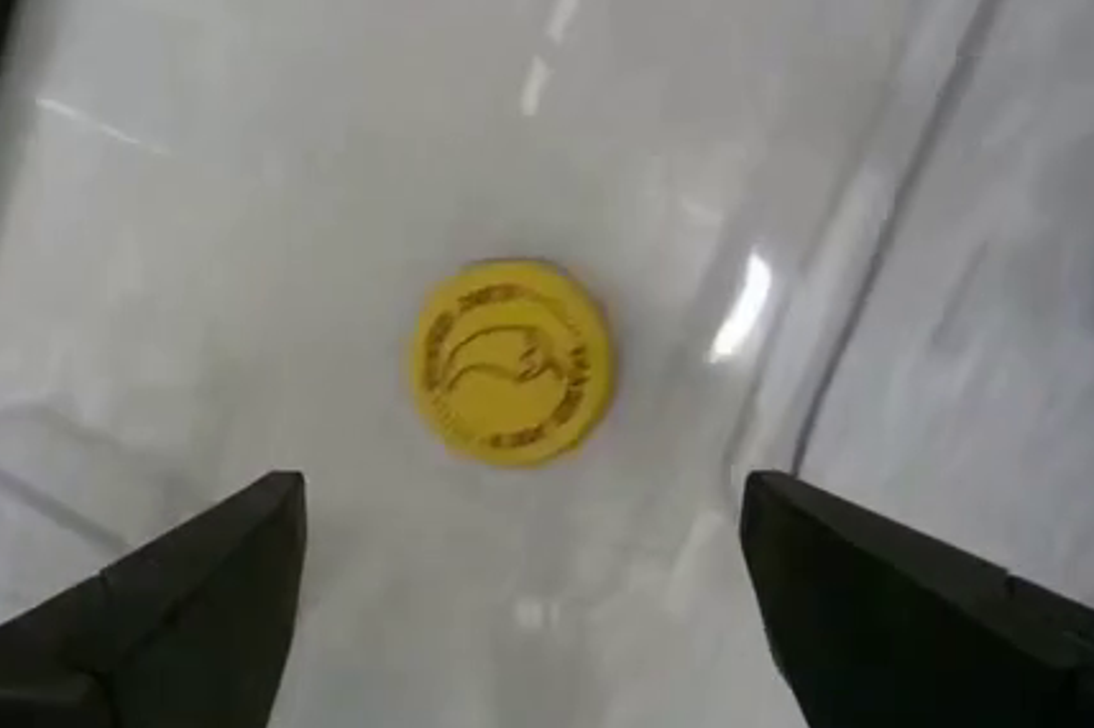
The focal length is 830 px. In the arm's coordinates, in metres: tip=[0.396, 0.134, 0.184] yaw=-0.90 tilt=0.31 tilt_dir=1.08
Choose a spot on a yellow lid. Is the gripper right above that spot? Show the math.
Yellow lid: at (509, 353)
Where the gripper would land: (541, 423)
Gap right in the image ≈ -0.008 m
Gap up in the image ≈ 0.016 m
Image right, in the arm's axes = (cos(yaw), sin(yaw)) = (cos(-0.90), sin(-0.90)) = (0.622, -0.783)
Image up, in the arm's axes = (-sin(yaw), cos(yaw)) = (0.783, 0.622)
Move = gap right × image right + gap up × image up = -0.008 × (0.622, -0.783) + 0.016 × (0.783, 0.622) = (0.008, 0.016) m
Target = tip + move = (0.396, 0.134) + (0.008, 0.016) = (0.404, 0.150) m
Length of the move = √(0.008² + 0.016²) = 0.018 m
Lined up (within 0.02 m)? 0.018 < 0.02, so yes
